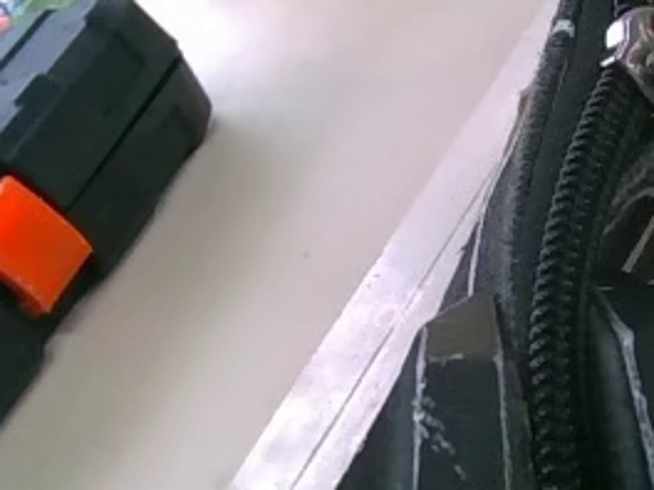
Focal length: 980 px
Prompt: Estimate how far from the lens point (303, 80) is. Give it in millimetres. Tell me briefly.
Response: The distance from the camera to point (303, 80) is 367 millimetres.

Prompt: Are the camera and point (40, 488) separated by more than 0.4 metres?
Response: no

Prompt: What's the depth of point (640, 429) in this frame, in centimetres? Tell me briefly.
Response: Point (640, 429) is at a depth of 6.5 centimetres.

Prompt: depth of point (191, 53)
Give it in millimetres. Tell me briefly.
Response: The z-distance from the camera to point (191, 53) is 445 millimetres.

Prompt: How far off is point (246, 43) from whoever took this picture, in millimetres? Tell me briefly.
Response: From where the picture was taken, point (246, 43) is about 419 millimetres away.

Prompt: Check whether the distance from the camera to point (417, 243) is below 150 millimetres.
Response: no

